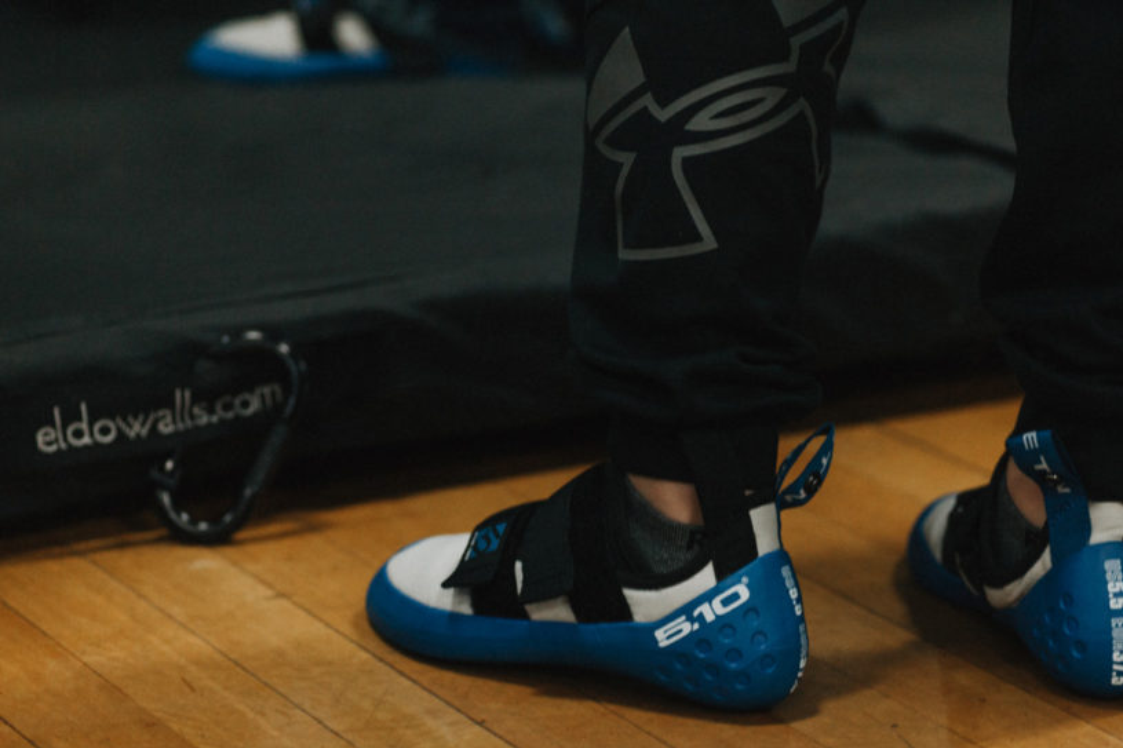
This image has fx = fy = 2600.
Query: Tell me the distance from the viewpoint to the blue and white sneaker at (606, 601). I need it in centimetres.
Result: 139.4 centimetres.
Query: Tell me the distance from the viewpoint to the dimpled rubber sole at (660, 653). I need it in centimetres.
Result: 138.2 centimetres.
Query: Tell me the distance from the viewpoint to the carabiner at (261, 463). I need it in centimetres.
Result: 165.3 centimetres.
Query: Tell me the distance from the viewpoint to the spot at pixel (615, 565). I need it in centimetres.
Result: 138.9 centimetres.
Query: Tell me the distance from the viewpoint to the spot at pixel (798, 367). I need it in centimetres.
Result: 134.7 centimetres.
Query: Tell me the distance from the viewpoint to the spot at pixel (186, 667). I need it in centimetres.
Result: 143.1 centimetres.
